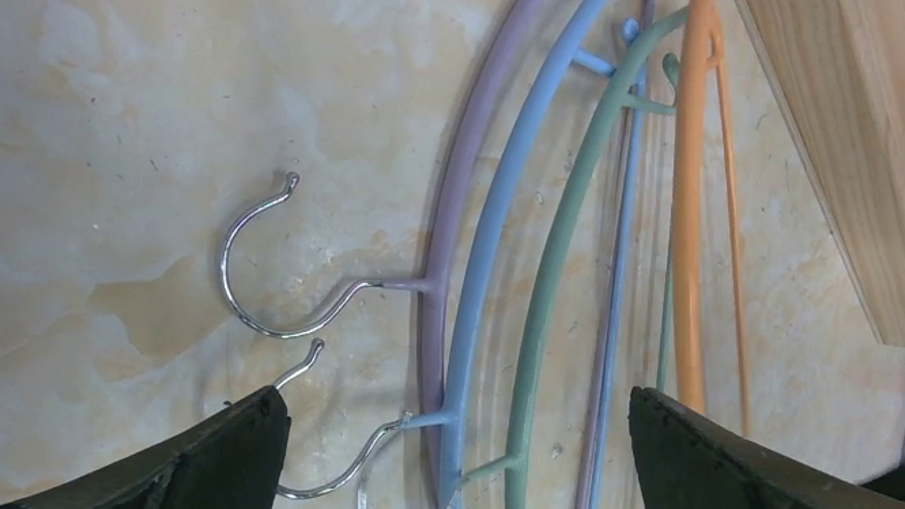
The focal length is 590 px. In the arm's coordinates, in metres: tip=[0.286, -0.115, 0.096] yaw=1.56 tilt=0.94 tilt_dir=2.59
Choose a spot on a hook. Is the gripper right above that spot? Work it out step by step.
Hook: pixel (281, 196)
Spot straight below the gripper: (323, 358)
Error right in the image ≈ -0.018 m
Error up in the image ≈ 0.058 m
Image right, in the arm's axes = (cos(yaw), sin(yaw)) = (cos(1.56), sin(1.56)) = (0.011, 1.000)
Image up, in the arm's axes = (-sin(yaw), cos(yaw)) = (-1.000, 0.011)
Move = error right × image right + error up × image up = -0.018 × (0.011, 1.000) + 0.058 × (-1.000, 0.011) = (-0.058, -0.017) m
New position = tip + move = (0.286, -0.115) + (-0.058, -0.017) = (0.228, -0.132) m
Length of the move = √((-0.058)² + (-0.017)²) = 0.060 m
Lined up (within 0.02 m)? 0.060 ≥ 0.02, so no
